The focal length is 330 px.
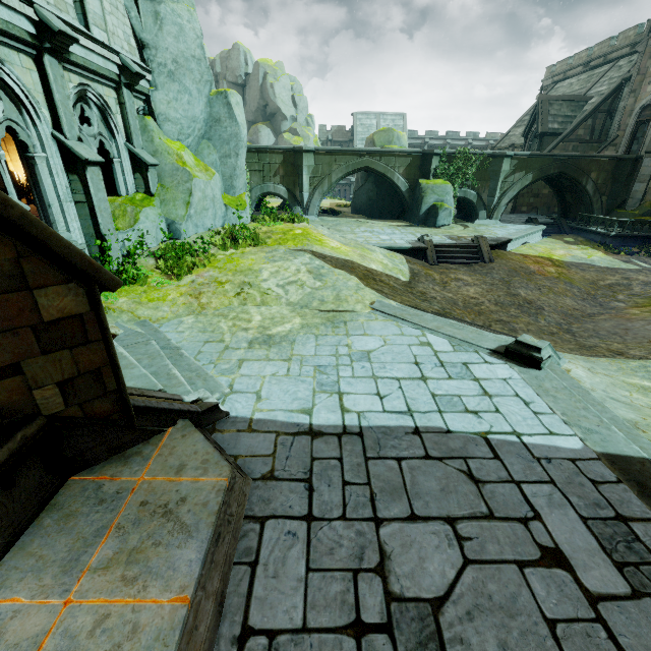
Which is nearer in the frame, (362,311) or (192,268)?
(362,311)

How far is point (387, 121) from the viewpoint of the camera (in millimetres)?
53031

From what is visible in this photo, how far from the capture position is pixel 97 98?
9.46m

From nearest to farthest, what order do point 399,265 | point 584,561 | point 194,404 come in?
point 584,561 → point 194,404 → point 399,265

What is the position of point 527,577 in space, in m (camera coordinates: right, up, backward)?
(1.87, -2.33, -3.01)

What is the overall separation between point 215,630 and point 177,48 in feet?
52.9

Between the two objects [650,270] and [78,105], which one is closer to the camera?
[78,105]

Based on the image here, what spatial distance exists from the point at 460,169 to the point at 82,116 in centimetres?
2296

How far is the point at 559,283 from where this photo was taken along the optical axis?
15500 millimetres

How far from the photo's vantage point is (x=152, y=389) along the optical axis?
15.8ft

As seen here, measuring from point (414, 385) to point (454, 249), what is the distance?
13.8m

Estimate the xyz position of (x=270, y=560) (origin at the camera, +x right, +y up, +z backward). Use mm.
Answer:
(-525, -2231, -3084)

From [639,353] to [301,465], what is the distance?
10044 millimetres

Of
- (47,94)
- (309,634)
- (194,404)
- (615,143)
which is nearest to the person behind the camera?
(309,634)

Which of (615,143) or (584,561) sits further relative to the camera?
(615,143)

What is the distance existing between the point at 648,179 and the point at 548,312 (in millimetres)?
21694

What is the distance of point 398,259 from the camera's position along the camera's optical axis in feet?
51.5

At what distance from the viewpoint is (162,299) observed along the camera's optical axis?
843 centimetres

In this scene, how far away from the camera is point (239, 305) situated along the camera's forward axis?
8.88m

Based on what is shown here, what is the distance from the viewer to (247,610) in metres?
2.74

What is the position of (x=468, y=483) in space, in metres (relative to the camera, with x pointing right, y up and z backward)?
(1.72, -1.90, -3.91)

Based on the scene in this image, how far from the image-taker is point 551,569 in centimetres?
307

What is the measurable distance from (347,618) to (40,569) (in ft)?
8.51
